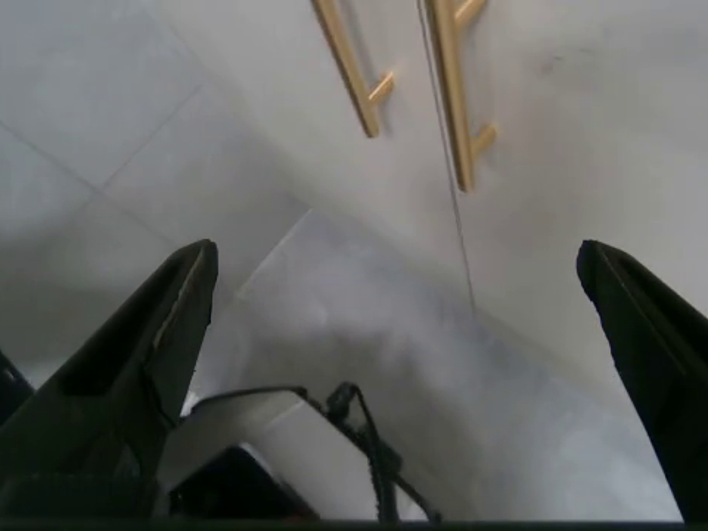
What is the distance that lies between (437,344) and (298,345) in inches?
10.38

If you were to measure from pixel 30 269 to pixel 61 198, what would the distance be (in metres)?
0.11

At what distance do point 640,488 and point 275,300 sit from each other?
0.68 metres

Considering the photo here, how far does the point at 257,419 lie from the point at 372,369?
26.8 centimetres

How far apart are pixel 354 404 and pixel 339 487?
11.0cm

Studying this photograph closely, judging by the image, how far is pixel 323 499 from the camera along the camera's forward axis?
60.2 cm

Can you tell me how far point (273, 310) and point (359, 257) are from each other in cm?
20.0

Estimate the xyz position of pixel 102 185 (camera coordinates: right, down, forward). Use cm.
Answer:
(-32.8, -10.5, 63.9)

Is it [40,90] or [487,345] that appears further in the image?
[487,345]

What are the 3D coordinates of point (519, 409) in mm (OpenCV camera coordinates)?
(260, 224, 746)

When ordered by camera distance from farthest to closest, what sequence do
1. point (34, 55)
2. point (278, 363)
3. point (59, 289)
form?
point (278, 363) > point (59, 289) > point (34, 55)

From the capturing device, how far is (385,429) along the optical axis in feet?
2.69

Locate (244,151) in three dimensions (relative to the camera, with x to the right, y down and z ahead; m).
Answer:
(-0.170, -0.179, 0.759)

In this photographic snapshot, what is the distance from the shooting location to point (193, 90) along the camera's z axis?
642mm

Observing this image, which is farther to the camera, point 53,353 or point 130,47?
point 53,353

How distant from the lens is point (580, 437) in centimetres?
70.1

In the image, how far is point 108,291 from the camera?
2.479 feet

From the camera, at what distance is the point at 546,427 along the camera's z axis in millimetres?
723

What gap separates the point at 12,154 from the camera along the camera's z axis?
544mm

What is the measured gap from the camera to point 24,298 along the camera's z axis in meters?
0.67

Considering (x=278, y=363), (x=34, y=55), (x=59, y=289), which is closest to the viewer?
(x=34, y=55)

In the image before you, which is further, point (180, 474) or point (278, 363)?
point (278, 363)

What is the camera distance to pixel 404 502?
59.4 centimetres
